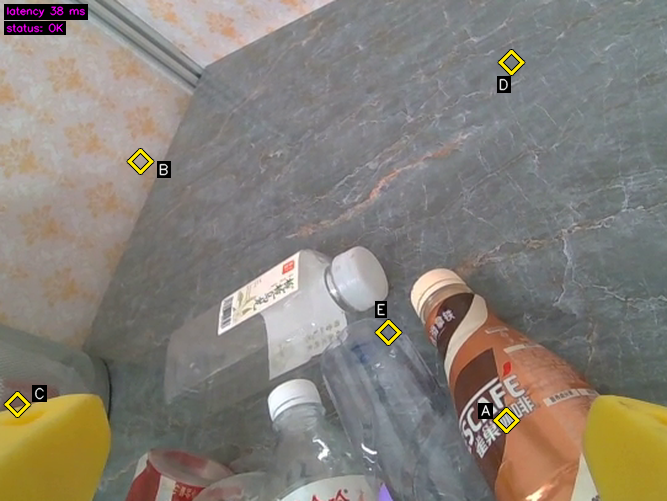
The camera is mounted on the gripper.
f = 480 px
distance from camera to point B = 78.3 cm
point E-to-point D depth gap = 6.2 cm
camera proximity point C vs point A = point A
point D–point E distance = 21.7 cm
